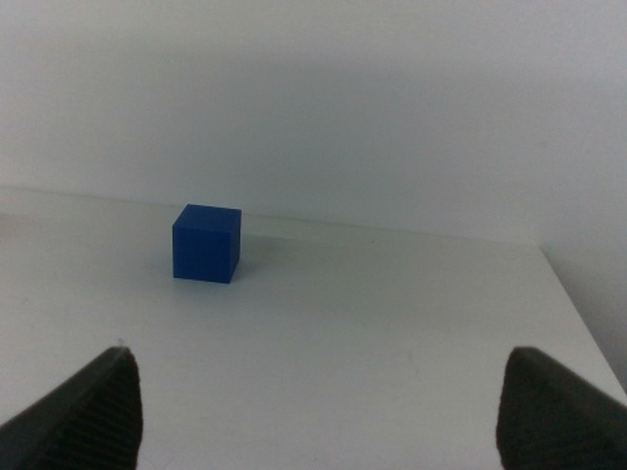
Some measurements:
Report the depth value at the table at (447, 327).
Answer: 0.489 meters
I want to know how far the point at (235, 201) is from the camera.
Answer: 0.661 meters
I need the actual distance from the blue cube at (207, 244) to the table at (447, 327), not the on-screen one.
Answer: 0.210 meters
